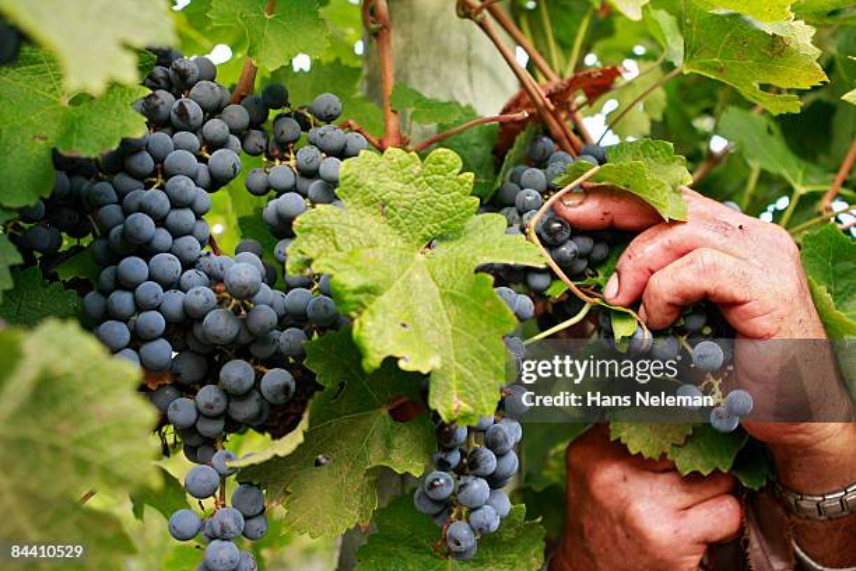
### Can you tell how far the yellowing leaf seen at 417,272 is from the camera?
628 mm

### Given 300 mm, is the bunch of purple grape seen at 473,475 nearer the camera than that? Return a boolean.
false

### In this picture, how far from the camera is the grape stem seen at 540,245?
704 mm

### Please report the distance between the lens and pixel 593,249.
746 mm

